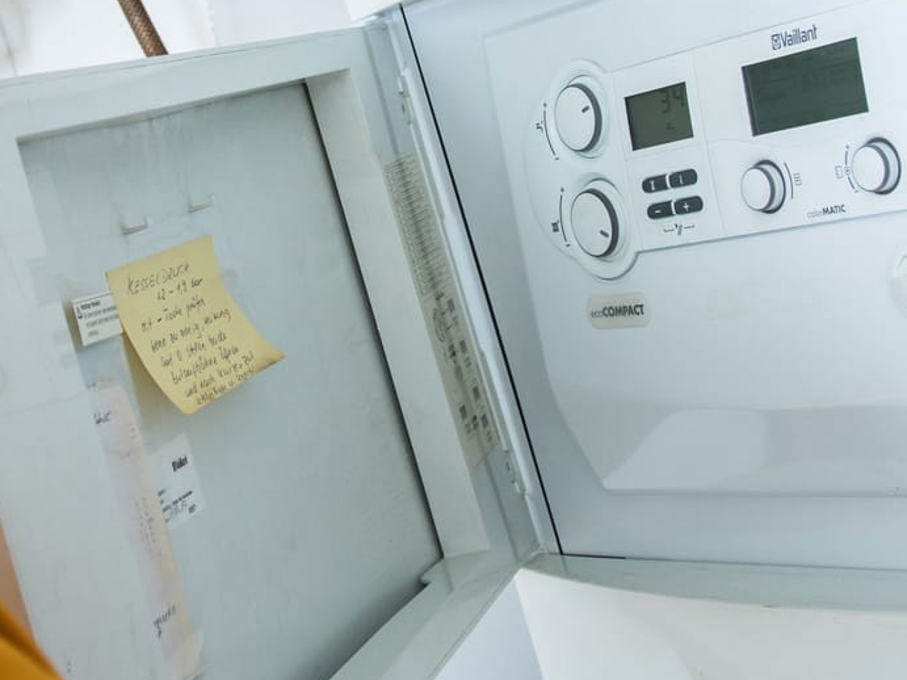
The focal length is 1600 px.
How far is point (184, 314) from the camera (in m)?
0.89
